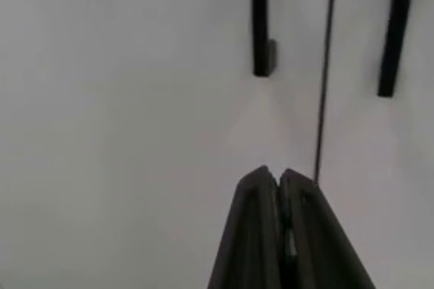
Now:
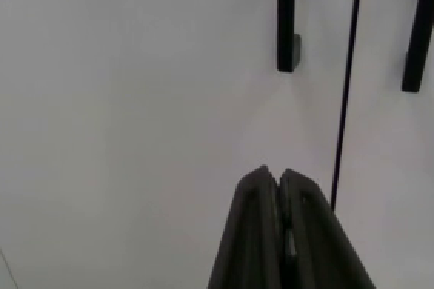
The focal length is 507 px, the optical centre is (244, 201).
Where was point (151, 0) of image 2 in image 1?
[128, 6]
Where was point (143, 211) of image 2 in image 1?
[127, 216]
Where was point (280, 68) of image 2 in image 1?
[257, 73]
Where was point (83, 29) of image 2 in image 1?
[62, 35]
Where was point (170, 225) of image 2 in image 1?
[153, 229]
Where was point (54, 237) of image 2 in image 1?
[39, 242]
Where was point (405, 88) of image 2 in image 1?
[381, 93]
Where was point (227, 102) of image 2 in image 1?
[206, 107]
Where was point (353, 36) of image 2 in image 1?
[329, 41]
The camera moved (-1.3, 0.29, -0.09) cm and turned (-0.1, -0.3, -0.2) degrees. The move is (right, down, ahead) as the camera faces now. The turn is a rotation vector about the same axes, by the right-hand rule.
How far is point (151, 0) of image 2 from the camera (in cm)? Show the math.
Match in image 1: (128, 6)
Lens distortion: small
Corrected for the turn = (128, 6) rotated by (0.1, 0.3, 0.2) degrees = (131, 5)
Parallax in x = 131 − 151 = -20 px
Pixels from centre = 131 − 244 = -113 px
Depth = (focal length × move right − pixels from centre × move ahead) / parallax = (507 × (-1.3) − (-113) × (-0.09)) / (-20) = (-659.1 − 10.17) / (-20) = -669.27 / (-20) = 33.5 cm
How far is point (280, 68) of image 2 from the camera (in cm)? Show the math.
Match in image 1: (257, 73)
Lens distortion: small
Corrected for the turn = (257, 73) rotated by (0.1, 0.3, 0.2) degrees = (260, 72)
Parallax in x = 260 − 280 = -20 px
Pixels from centre = 260 − 244 = 16 px
Depth = (focal length × move right − pixels from centre × move ahead) / parallax = (507 × (-1.3) − 16 × (-0.09)) / (-20) = (-659.1 − (-1.44)) / (-20) = -657.66 / (-20) = 32.9 cm
